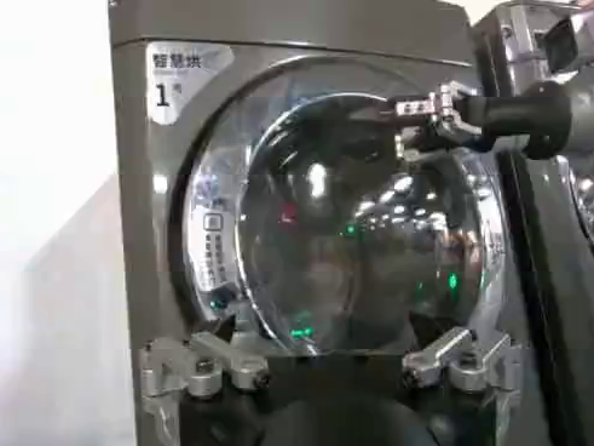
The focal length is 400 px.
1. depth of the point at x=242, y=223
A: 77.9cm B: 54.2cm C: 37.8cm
B
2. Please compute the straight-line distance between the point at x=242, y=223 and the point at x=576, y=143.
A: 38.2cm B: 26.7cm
A
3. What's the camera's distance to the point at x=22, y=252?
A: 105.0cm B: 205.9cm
A
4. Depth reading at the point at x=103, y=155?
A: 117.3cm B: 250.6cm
A
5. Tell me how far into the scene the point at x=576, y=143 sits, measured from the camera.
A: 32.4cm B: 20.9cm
A
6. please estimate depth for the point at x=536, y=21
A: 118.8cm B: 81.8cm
B
